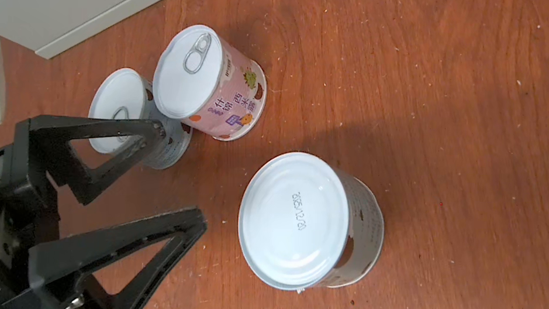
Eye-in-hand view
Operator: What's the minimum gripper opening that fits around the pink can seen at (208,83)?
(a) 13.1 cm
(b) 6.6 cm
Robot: (b)
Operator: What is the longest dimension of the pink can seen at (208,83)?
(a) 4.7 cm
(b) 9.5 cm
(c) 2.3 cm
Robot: (b)
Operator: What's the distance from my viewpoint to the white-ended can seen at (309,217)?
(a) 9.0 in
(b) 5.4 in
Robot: (a)
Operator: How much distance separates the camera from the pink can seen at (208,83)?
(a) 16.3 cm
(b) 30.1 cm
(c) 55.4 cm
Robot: (b)
